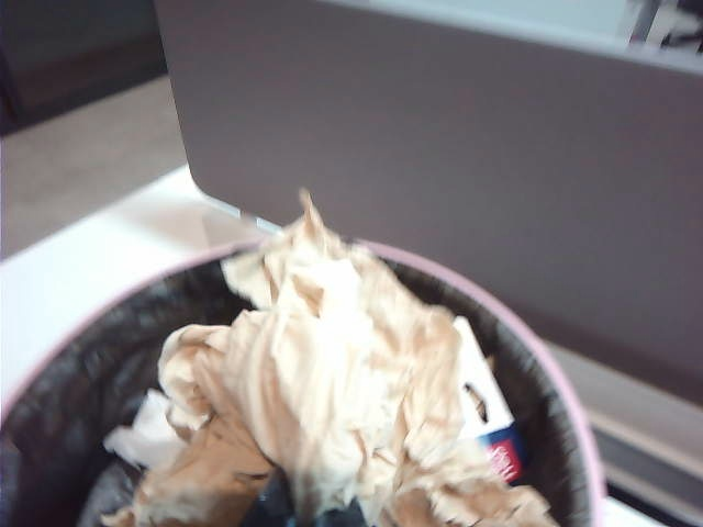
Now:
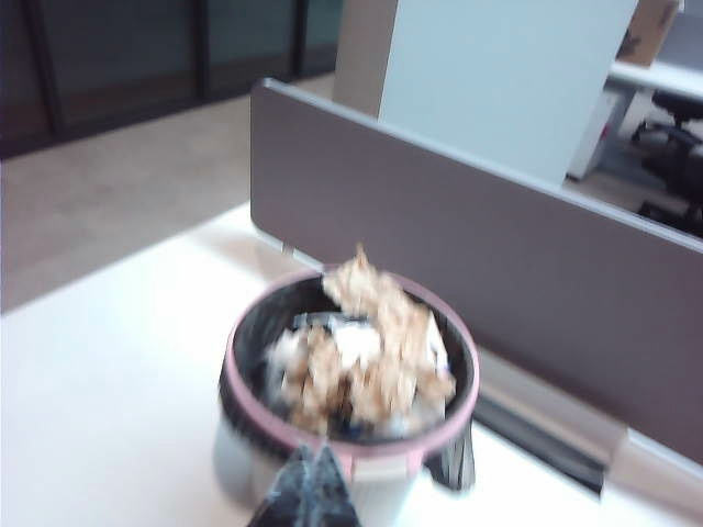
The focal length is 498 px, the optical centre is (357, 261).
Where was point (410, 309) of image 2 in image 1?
[415, 312]
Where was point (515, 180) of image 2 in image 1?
[591, 43]
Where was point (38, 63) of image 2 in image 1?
out of view
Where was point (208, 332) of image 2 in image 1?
hidden
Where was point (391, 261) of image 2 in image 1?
[388, 217]
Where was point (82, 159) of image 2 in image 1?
[48, 142]
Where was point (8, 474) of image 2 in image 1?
out of view
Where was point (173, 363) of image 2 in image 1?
hidden
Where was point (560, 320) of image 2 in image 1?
[676, 284]
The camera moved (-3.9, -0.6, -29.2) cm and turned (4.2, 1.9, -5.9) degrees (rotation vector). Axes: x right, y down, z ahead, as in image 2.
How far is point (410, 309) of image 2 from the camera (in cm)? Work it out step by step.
Match in image 1: (415, 312)
Lens distortion: small
Without the rotation = (415, 312) rotated by (-4.2, -1.9, 5.9) degrees = (391, 354)
Parallax in y = 354 - 309 = 45 px
Pixels from centre = 354 - 261 = 93 px
Depth = (focal length * move down - pixels from centre * move ahead) / parallax = (498 * (-0.6) - 93 * (-29.2)) / 45 = (-298.8 - (-2715.6)) / 45 = 2416.8 / 45 = 53.7 cm
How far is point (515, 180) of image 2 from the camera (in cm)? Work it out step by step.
Match in image 1: (591, 43)
Lens distortion: small
Without the rotation = (591, 43) rotated by (-4.2, -1.9, 5.9) degrees = (584, 111)
Parallax in x = 584 - 515 = 69 px
Pixels from centre = 584 - 357 = 227 px
Depth = (focal length * move right - pixels from centre * move ahead) / parallax = (498 * (-3.9) - 227 * (-29.2)) / 69 = (-1942.2 - (-6628.4)) / 69 = 4686.2 / 69 = 67.9 cm
